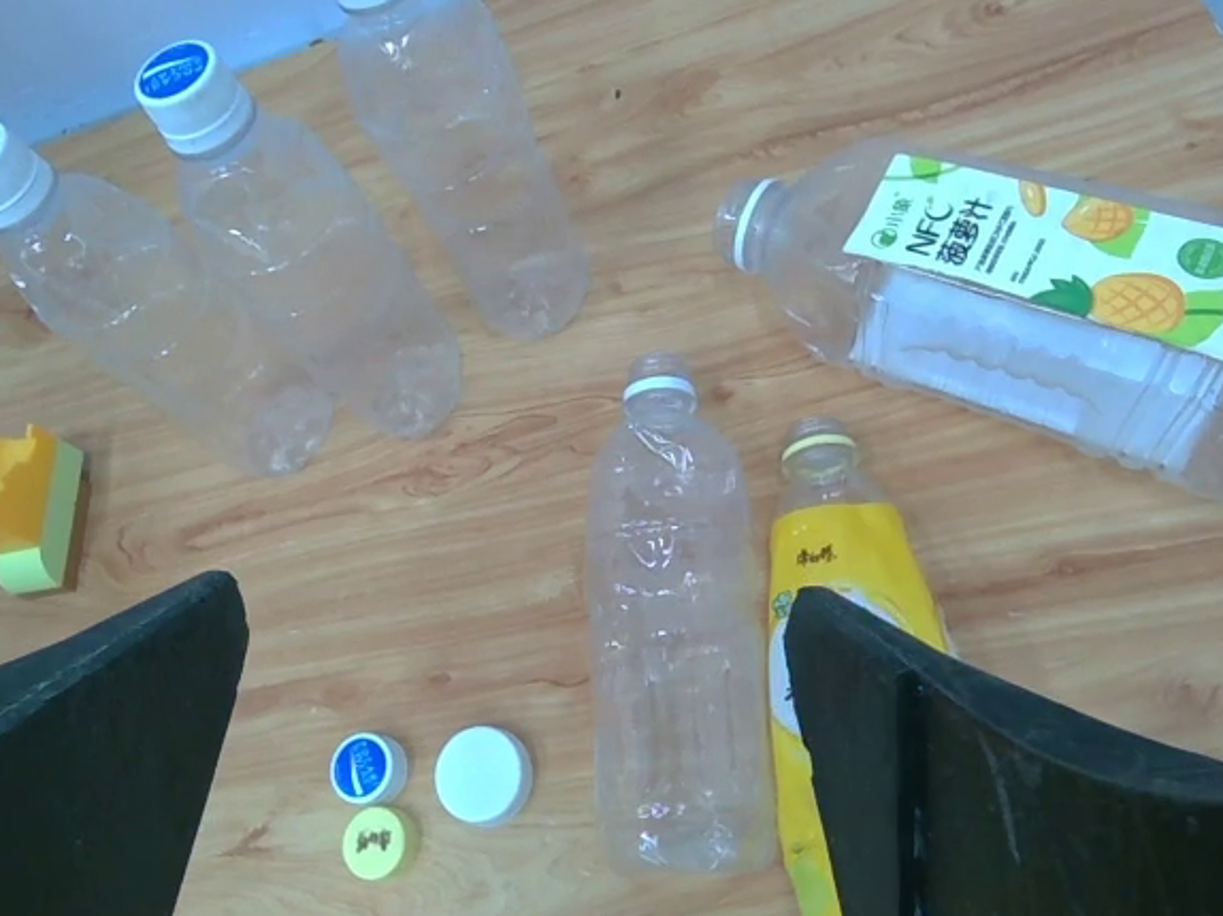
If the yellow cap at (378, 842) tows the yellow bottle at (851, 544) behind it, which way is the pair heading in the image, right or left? left
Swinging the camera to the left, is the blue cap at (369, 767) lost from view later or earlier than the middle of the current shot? later
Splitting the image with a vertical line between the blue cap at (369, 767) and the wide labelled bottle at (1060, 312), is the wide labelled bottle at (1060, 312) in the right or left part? right
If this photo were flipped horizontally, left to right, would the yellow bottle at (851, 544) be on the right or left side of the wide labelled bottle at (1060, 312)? right
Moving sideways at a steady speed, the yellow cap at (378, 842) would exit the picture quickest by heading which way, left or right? left
